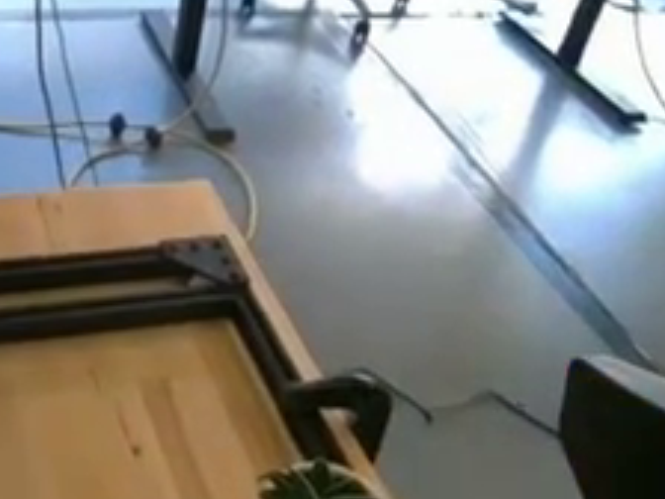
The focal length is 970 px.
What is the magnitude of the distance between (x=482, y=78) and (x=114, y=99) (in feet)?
4.180

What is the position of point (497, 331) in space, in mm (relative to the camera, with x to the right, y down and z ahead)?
(353, 181, 2254)

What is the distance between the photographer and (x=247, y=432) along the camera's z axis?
0.682 m

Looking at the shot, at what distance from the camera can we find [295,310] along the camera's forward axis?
2.142 metres

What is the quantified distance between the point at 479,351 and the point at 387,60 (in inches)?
54.54

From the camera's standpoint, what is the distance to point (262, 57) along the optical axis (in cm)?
310.7

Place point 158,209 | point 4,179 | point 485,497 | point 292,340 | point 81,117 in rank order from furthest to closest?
point 81,117
point 4,179
point 485,497
point 158,209
point 292,340

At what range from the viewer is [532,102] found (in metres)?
3.236

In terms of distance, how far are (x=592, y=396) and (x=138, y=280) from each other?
689 millimetres

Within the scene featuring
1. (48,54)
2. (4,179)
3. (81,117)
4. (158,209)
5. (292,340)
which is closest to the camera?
(292,340)

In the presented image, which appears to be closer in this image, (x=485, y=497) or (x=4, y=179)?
(x=485, y=497)

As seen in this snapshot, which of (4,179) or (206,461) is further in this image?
(4,179)

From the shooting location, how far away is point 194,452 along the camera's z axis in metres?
0.654

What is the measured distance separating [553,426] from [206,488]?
1.516m

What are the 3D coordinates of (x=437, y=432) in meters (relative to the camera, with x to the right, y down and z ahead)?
(0.195, 0.356, 1.955)

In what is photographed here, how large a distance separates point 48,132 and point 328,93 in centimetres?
91.6

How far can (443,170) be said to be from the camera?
2.779 m

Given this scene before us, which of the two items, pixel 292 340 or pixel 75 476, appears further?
pixel 292 340

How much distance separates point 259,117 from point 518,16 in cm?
135.4

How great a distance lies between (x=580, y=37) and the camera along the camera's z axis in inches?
135.05

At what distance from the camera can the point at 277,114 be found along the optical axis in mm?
2822

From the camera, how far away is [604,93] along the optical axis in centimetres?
333.5

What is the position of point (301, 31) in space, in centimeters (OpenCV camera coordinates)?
(-11.7, -75.0, 333.5)
